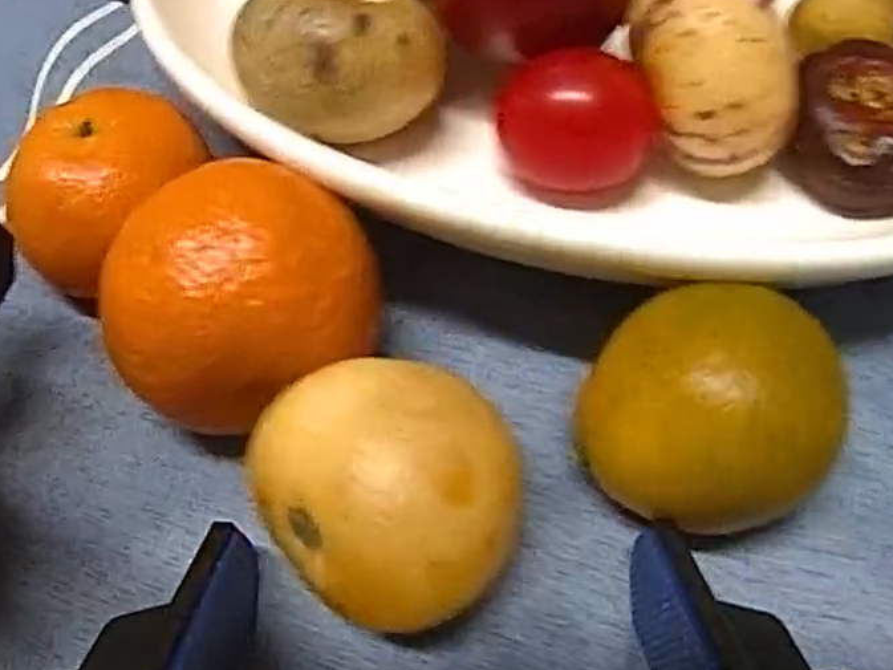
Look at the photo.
I need the width of the pale yellow round fruit located at column 381, row 474.
Answer: 34 mm
Do you think the dark round fruit located at column 875, row 145 or the yellow-green fruit located at column 713, row 407 is closer to the camera?
Answer: the yellow-green fruit
